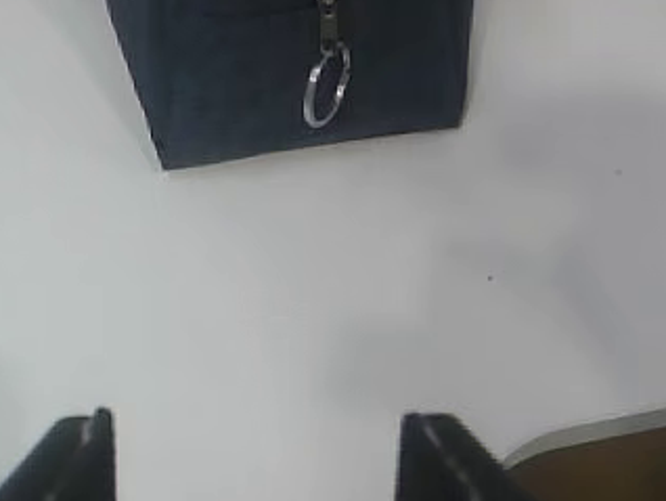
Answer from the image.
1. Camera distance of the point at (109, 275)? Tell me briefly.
40.3 cm, roughly.
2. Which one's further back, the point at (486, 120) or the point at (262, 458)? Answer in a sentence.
The point at (486, 120) is further.
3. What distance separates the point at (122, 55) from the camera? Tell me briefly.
Close to 44.3 cm.
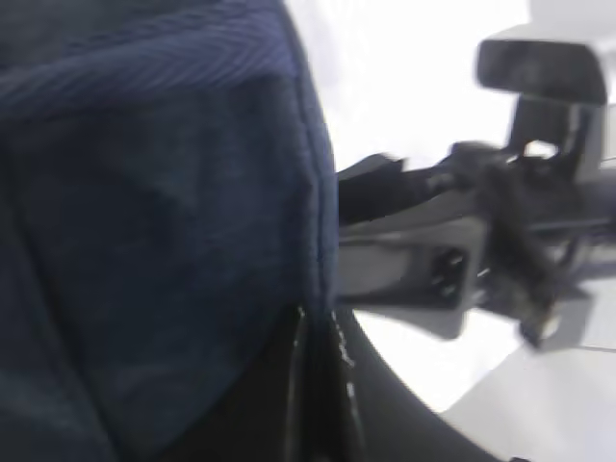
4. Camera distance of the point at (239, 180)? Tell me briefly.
11.5 cm, roughly.
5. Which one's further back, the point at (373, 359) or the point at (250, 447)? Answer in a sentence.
The point at (373, 359) is further.
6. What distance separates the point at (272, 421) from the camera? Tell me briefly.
Close to 7.6 cm.
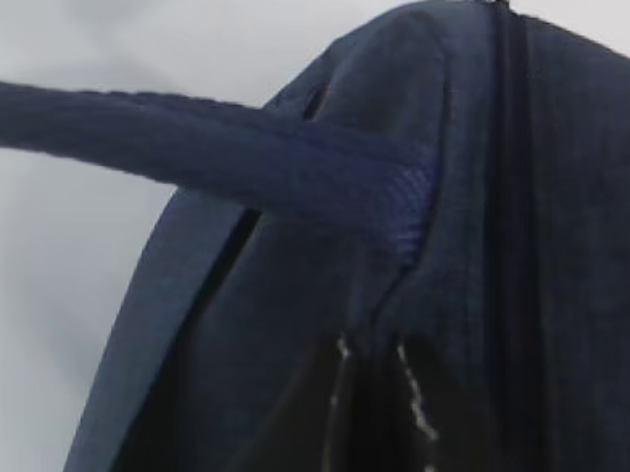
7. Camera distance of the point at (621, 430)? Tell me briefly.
11.2 cm, roughly.
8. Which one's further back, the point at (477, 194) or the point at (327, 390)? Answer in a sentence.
The point at (477, 194) is further.
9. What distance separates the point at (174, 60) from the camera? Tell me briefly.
Close to 36.1 cm.
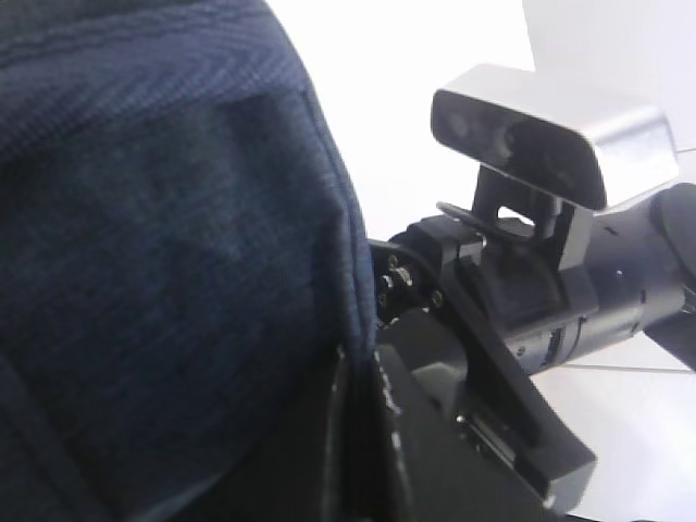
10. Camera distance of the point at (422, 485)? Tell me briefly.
7.2 cm, roughly.
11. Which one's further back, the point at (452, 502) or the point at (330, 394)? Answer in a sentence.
The point at (330, 394) is further.
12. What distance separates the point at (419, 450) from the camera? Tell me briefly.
Close to 8.2 cm.
